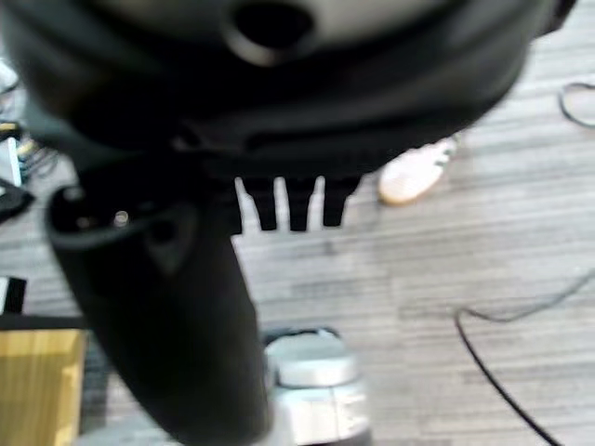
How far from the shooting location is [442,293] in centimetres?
53.8

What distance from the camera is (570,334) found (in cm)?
48.2

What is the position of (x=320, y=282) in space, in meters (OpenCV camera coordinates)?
(0.049, 0.102, 0.577)

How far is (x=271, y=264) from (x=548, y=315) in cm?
52.1

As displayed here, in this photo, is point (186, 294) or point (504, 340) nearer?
point (186, 294)

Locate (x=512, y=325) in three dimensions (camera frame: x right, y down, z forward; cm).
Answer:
(39.0, 16.7, 50.4)

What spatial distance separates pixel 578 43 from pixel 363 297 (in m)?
0.778

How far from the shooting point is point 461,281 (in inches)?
21.19

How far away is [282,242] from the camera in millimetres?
613

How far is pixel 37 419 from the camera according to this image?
0.484 meters

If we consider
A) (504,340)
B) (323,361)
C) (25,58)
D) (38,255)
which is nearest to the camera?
(25,58)

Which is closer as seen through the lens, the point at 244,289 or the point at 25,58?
the point at 25,58

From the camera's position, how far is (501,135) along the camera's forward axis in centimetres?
60.3

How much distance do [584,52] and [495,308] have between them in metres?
0.636

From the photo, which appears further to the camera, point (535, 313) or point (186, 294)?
point (535, 313)

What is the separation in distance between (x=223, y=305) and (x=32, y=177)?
3.381ft

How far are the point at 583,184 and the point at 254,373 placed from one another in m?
0.755

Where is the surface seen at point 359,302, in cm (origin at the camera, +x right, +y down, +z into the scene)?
(12.5, 13.8, 55.5)

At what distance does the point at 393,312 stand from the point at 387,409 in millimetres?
168

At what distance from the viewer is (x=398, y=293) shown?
21.64 inches

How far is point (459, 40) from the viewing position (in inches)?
1.64

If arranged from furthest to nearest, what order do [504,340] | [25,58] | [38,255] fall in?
[38,255] → [504,340] → [25,58]

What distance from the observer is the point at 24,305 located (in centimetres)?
71.6
